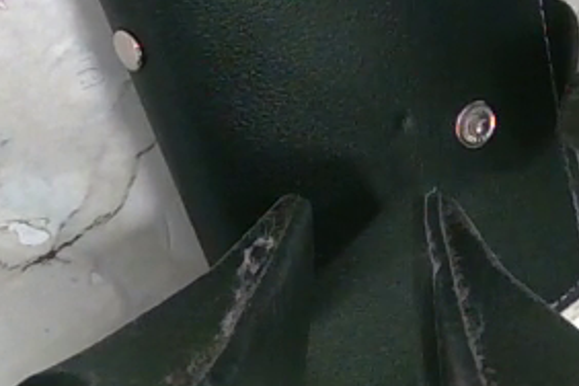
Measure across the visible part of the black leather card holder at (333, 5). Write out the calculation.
Physical size ≈ 7.8 cm
Opposite edges: (185, 206), (573, 48)
Size in the image = √((573 - 185)² + (206 - 48)²) = 419 px
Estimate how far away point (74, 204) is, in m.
0.148
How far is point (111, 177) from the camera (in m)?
0.151
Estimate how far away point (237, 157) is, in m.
0.144
